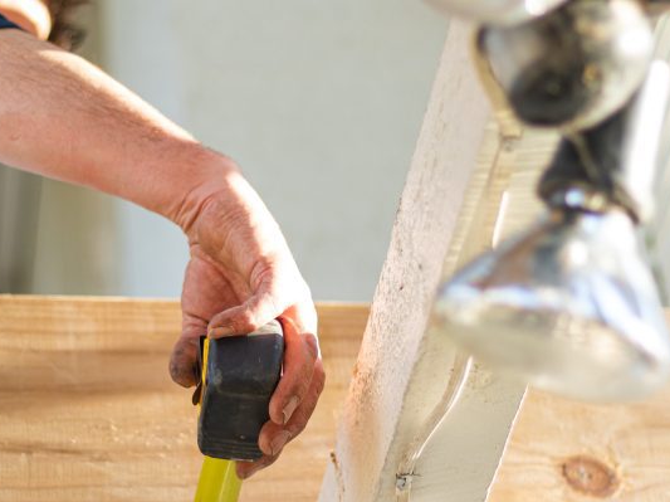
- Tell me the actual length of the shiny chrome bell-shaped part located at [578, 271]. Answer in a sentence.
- In the real world, the longest dimension of the shiny chrome bell-shaped part located at [578, 271] is about 17.5 cm.
